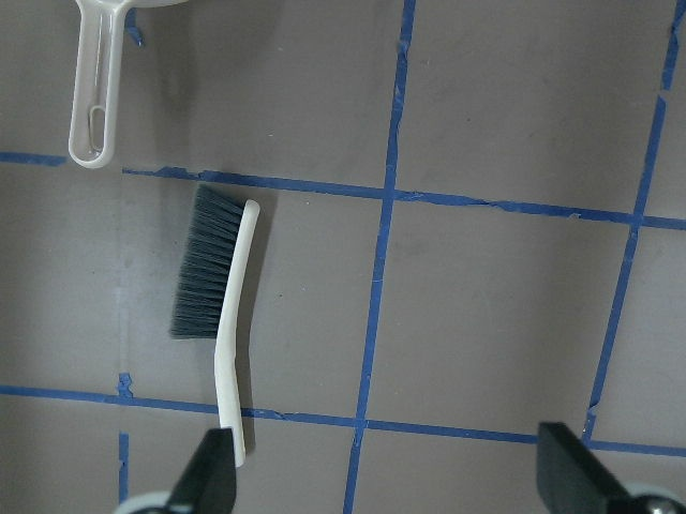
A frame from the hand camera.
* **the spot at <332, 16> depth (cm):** 42.8
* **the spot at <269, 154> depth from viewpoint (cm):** 45.6
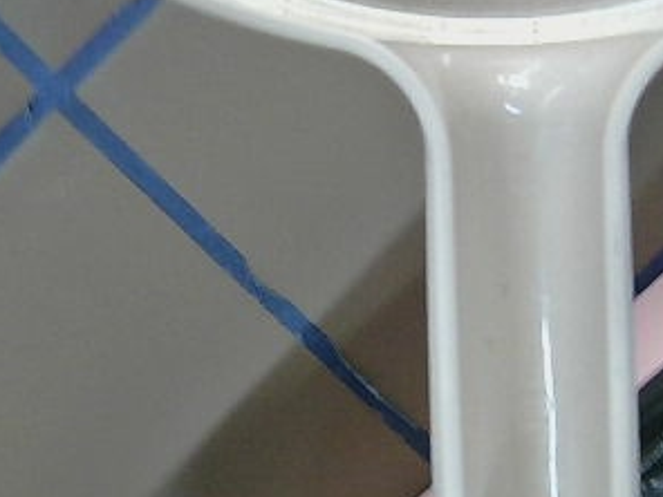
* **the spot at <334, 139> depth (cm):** 42.6
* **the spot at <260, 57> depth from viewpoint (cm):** 42.0
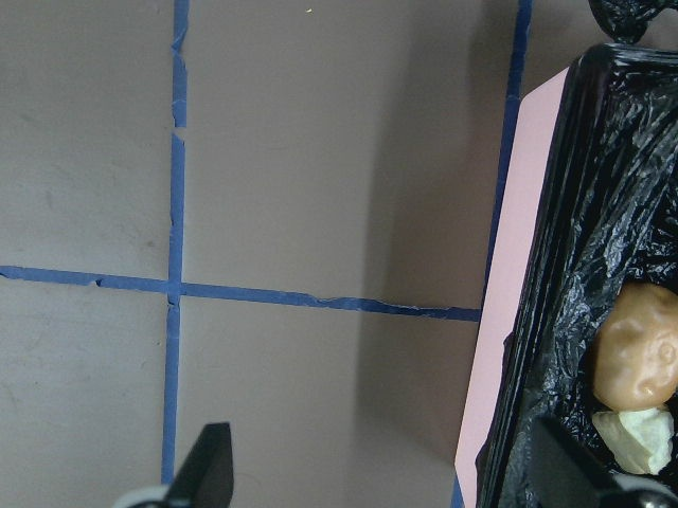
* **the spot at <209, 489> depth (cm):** 12.2
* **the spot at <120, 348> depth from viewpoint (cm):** 39.1
